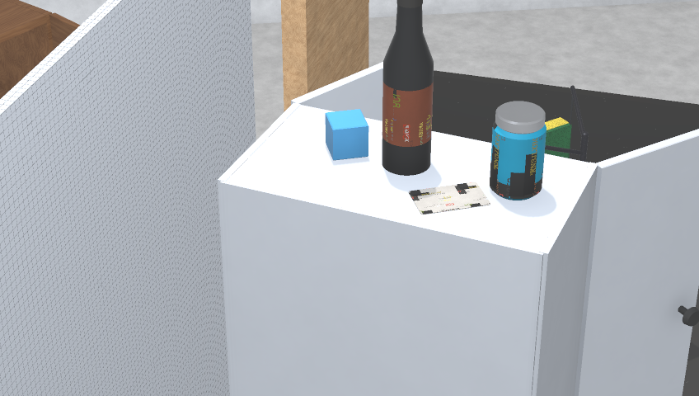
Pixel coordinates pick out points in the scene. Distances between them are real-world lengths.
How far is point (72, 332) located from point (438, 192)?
0.670 m

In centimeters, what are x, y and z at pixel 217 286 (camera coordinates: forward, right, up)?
(269.3, -24.8, -16.6)

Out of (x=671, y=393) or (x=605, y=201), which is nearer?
(x=605, y=201)

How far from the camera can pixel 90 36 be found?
6.579 feet

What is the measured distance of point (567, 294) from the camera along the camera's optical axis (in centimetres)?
175.9

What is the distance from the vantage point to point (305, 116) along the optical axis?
1876 millimetres

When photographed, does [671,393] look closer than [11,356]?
No

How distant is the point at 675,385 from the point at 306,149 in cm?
66.9

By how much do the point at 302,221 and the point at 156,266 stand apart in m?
0.720

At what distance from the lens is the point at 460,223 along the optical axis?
1.653 metres

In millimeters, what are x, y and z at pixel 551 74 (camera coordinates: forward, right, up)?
(4919, 690, 422)

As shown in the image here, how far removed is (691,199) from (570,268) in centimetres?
24.3

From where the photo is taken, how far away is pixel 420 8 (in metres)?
1.657

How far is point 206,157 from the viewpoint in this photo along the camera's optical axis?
8.309 feet

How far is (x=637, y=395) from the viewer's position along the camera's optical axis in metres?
2.022

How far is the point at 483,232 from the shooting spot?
1638 millimetres

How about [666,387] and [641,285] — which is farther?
[666,387]
